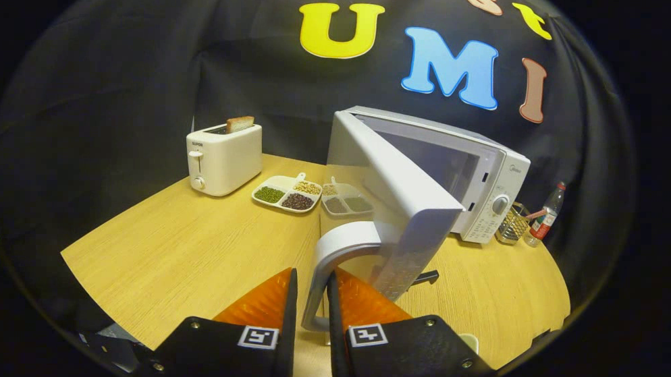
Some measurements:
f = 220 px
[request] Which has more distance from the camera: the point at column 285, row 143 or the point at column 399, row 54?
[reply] the point at column 285, row 143
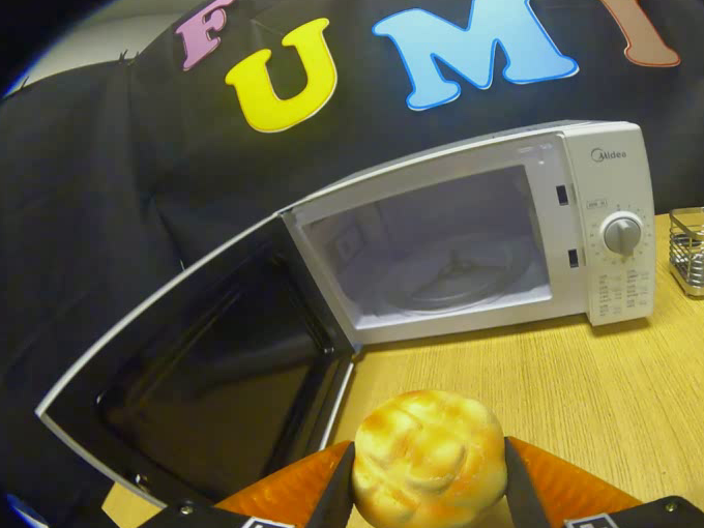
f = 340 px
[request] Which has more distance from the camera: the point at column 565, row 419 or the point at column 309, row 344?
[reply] the point at column 309, row 344
